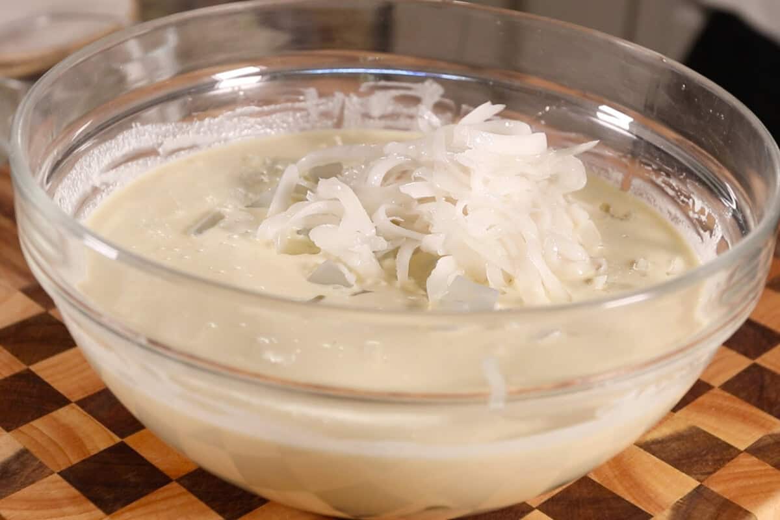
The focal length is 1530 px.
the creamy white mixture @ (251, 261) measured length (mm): 211
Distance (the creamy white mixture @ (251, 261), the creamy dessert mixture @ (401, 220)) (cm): 5.3
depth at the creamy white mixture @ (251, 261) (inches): 19.8
